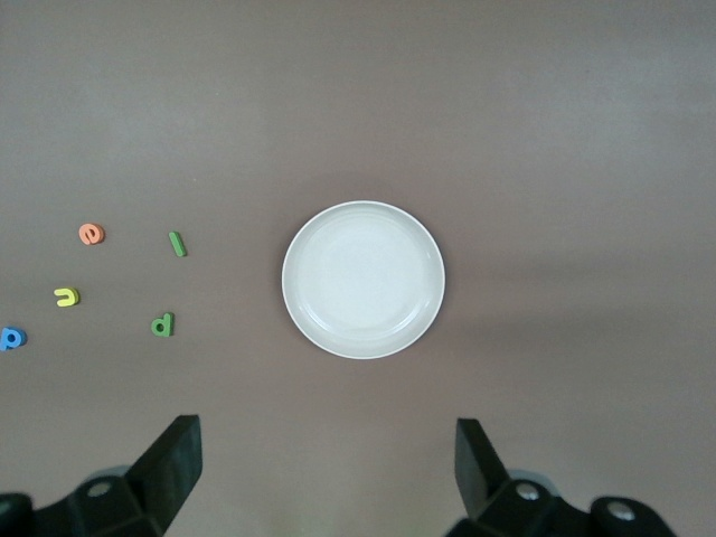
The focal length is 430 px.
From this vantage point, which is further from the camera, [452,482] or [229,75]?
[452,482]

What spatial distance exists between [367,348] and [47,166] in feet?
1.486

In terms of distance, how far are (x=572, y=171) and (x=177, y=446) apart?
0.530 m

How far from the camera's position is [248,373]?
57.8 centimetres

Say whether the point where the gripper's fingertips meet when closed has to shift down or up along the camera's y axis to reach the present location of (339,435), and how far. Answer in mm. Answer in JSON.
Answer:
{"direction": "down", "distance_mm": 169}

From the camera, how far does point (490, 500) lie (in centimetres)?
11.1

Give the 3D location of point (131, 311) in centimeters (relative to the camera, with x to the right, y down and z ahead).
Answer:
(-29.9, 5.4, 56.1)

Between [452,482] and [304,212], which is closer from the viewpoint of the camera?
[304,212]

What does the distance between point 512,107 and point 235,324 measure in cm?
43.5

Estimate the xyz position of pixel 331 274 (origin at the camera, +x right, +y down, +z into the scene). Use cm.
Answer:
(-3.6, 0.6, 54.4)

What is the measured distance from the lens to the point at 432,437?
59.5cm

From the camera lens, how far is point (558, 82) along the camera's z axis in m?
0.501

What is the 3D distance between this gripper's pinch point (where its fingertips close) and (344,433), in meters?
0.462

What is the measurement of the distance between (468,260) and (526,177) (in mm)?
122

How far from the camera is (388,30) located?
0.491 metres

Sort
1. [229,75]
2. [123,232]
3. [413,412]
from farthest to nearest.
[413,412], [123,232], [229,75]

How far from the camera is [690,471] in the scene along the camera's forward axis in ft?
1.967

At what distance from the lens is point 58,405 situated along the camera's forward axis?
1.932ft

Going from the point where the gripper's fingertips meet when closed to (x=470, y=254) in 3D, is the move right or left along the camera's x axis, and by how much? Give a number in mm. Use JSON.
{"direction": "right", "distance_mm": 148}

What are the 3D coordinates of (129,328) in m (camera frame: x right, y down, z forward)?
(-0.304, 0.076, 0.566)

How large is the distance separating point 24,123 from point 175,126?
0.595 feet

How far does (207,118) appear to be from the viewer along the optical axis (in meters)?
0.511

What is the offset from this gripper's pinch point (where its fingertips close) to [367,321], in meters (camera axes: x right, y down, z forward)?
(0.019, 0.006, 0.393)

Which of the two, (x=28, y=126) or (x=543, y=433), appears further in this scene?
(x=543, y=433)

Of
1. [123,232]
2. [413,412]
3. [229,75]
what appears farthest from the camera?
[413,412]

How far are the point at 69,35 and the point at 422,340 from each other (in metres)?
0.555

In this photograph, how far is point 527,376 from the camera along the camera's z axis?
57.5cm
